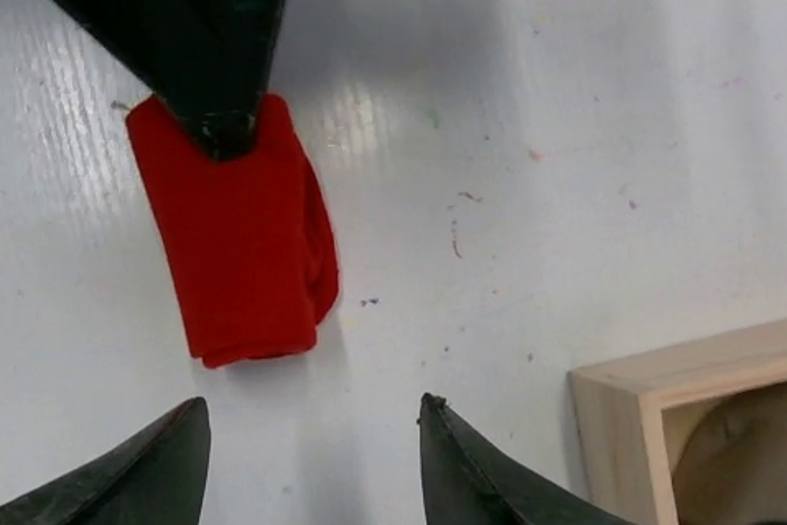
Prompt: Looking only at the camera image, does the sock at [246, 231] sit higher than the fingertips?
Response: yes

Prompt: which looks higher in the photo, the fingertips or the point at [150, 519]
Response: the fingertips

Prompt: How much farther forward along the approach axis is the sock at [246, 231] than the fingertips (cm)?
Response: 6.9 cm

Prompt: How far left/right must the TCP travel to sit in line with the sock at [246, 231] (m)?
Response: left by 0.022 m

